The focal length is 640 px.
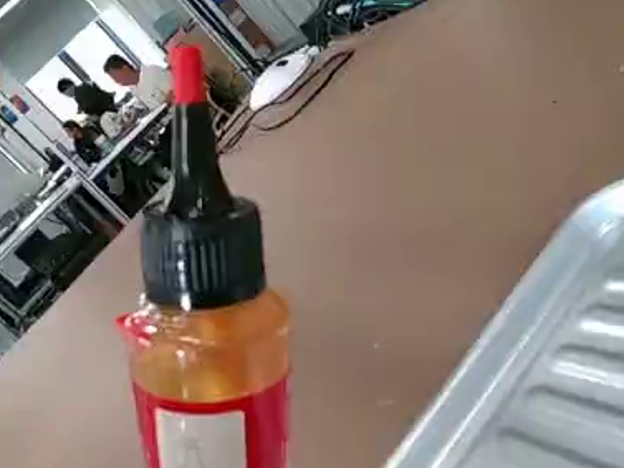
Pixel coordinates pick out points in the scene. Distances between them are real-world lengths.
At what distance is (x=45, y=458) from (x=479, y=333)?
17.14 inches

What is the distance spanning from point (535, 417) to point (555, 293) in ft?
0.20

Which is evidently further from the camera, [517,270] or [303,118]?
[303,118]

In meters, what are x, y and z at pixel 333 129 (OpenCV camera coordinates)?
(0.022, -0.113, 0.710)

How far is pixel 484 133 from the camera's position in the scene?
44.0cm

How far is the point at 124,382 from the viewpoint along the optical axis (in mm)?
550

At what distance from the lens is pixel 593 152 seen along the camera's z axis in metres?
0.34

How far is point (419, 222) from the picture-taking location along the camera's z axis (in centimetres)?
40.7

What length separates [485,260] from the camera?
0.33 metres

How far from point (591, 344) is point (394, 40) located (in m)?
0.65

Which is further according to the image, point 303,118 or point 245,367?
point 303,118

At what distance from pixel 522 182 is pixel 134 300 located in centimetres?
51.3

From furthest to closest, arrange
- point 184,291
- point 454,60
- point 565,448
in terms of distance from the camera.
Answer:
point 454,60 → point 565,448 → point 184,291

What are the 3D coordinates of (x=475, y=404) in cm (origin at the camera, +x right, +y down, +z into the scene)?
(6.3, 6.6, 24.6)

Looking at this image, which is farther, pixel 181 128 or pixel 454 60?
pixel 454 60

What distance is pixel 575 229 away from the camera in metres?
0.28

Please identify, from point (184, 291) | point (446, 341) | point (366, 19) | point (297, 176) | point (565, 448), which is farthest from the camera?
point (366, 19)

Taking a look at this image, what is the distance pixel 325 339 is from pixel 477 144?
0.17 meters

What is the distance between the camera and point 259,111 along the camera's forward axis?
1084mm

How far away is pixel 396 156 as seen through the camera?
522 millimetres

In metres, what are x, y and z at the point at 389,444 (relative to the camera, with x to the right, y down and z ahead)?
(0.033, 0.089, 0.267)

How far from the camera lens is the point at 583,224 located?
27.8 cm

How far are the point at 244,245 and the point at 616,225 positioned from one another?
21.4 centimetres
